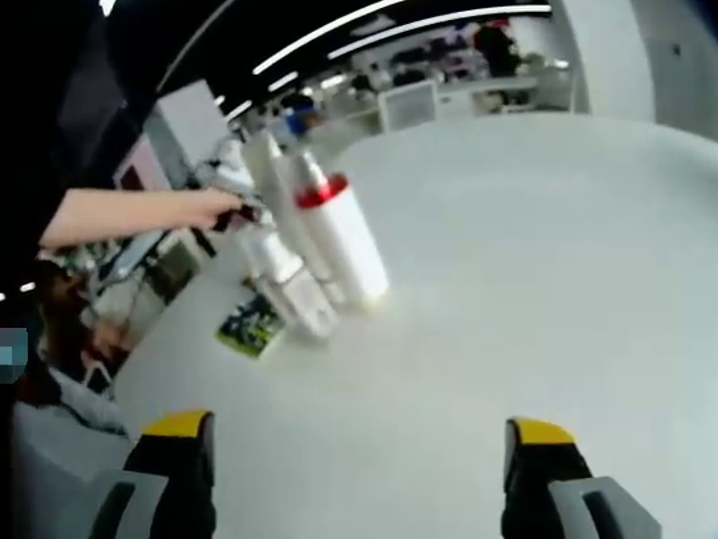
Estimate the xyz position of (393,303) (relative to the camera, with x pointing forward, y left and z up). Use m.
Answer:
(0.266, -0.033, -0.032)

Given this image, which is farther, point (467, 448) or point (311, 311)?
point (311, 311)

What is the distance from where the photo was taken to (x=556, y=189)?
31.4 cm

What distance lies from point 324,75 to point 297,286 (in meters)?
4.919

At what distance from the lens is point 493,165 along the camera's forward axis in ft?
1.442

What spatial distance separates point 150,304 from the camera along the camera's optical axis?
1375 mm

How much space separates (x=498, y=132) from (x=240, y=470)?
0.813 meters

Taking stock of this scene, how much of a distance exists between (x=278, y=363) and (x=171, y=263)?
1.942m

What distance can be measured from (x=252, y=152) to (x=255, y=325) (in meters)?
0.198

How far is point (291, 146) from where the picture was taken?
2.820 m

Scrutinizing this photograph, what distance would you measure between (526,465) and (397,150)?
30.07 inches

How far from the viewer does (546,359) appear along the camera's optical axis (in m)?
0.161

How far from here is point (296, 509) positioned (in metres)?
0.136

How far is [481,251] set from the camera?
0.277 meters

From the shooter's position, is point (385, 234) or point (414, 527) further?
point (385, 234)

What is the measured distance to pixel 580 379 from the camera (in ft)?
0.447

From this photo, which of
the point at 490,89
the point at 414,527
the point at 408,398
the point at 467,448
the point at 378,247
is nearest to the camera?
the point at 414,527

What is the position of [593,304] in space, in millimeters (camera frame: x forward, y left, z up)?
(172, -194, -25)

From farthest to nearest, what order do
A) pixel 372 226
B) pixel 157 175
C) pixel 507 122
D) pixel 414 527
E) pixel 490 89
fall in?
1. pixel 490 89
2. pixel 507 122
3. pixel 157 175
4. pixel 372 226
5. pixel 414 527

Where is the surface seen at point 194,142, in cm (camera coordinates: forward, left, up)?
(343.4, 246.2, 197.5)

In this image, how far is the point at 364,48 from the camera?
343.2cm

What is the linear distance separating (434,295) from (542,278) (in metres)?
0.104
